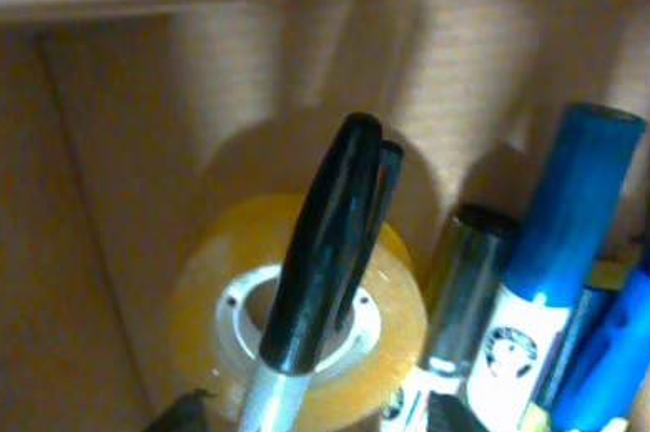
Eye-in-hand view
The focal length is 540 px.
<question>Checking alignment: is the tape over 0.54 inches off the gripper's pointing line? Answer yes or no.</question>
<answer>Yes</answer>
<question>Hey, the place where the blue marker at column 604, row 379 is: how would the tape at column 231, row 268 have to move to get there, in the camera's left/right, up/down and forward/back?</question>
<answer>3.1 inches to the right / 0.9 inches down / 0.1 inches back</answer>
